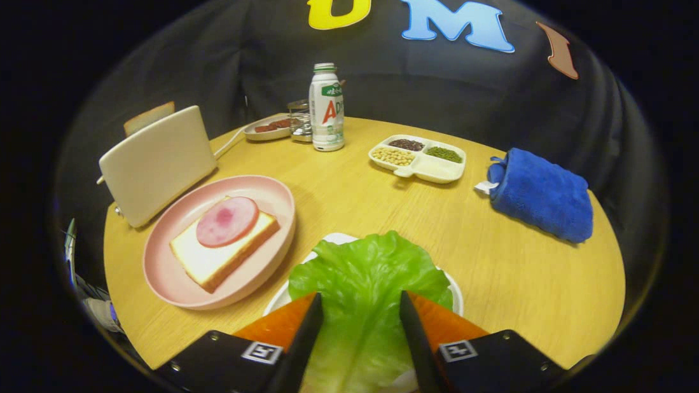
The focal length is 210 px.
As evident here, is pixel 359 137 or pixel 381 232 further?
pixel 359 137

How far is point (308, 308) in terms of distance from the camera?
110mm

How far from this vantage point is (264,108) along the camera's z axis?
3.100 ft

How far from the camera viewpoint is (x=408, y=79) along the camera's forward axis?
1.813 feet

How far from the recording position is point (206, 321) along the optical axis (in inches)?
5.02

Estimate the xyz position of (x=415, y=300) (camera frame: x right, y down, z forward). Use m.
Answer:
(0.042, 0.076, 0.113)

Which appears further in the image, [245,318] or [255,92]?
[255,92]

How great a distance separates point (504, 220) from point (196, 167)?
0.518 m

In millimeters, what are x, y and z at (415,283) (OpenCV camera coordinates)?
(48, 73, 137)

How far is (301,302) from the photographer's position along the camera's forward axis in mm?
118

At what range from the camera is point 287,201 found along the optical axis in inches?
9.41

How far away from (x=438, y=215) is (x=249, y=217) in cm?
22.2

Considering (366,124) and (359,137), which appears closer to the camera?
(359,137)

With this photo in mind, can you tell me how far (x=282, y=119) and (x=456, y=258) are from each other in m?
0.664

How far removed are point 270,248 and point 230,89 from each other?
120.2 cm

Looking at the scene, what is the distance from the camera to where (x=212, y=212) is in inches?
8.71

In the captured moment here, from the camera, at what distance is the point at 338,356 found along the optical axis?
3.68 inches

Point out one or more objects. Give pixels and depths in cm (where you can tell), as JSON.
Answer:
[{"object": "pink plate", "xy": [166, 265]}, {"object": "cream toaster", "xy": [157, 163]}, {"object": "small dish", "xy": [265, 128]}, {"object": "white bottle", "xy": [326, 109], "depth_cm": 35.3}, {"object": "white divided tray", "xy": [418, 160], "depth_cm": 33.2}, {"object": "small jar", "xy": [298, 122], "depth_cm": 45.2}]
